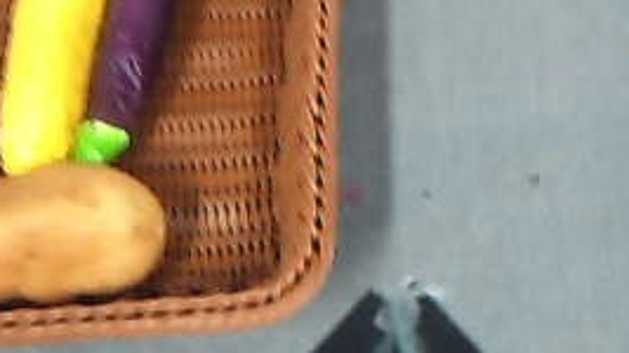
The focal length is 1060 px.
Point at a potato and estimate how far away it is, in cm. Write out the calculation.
Position in the image: (62, 231)
Edge pixels: (42, 168), (67, 297)
Apparent size = sqrt((67 - 42)**2 + (297 - 168)**2) = 131 px
Real size ~ 5.6 cm
Depth = focal length * real size / apparent size = 1060 * 5.6 / 131 = 45.3 cm
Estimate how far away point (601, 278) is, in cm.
48.6
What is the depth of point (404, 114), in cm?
53.4
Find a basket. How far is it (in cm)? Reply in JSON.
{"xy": [234, 142], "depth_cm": 52.7}
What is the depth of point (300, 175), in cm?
46.5
